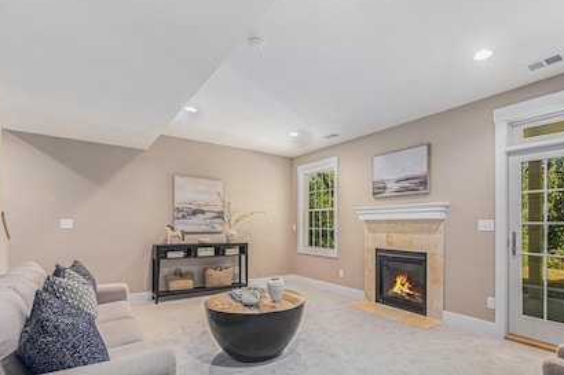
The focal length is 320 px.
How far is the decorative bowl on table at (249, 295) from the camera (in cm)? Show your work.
Endpoints: (229, 295), (265, 295)
True size ≈ 30.1 cm
Apparent size = 265 − 229 = 36 px
Distance from the camera = focal length × true size ÷ apparent size = 320 × 30.1 ÷ 36 = 267.6 cm
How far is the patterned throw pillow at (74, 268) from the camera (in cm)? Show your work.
Endpoints: (54, 268), (96, 283)
True size ≈ 39.5 cm
Apparent size = √((96 − 54)² + (283 − 268)²) = 45 px
Distance from the camera = focal length × true size ÷ apparent size = 320 × 39.5 ÷ 45 = 280.9 cm
